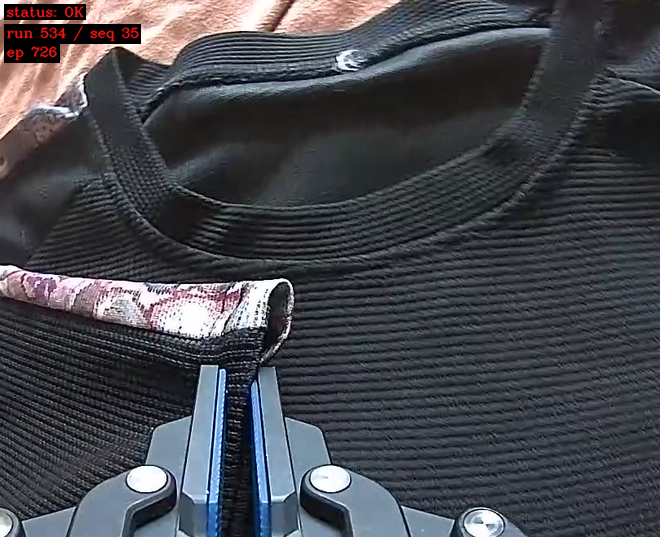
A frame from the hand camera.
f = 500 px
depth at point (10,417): 0.126 m.
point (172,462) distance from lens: 0.080 m.
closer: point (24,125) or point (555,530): Point (555,530).
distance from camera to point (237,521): 0.101 m.
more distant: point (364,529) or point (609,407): Point (609,407).
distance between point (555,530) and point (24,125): 0.219 m.
